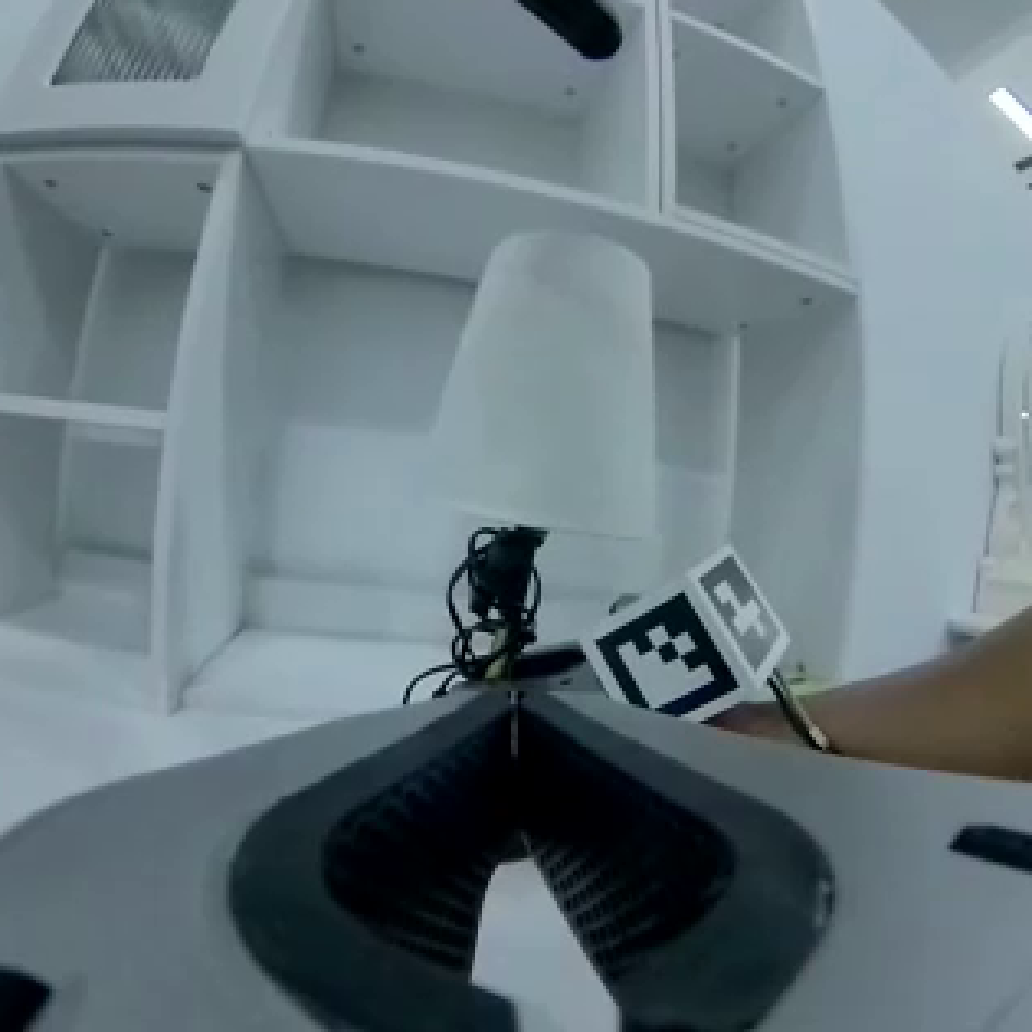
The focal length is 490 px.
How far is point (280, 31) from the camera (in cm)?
36.3
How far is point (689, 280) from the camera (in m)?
0.561
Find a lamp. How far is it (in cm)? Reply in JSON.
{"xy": [555, 388], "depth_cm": 25.8}
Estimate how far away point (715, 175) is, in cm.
75.4
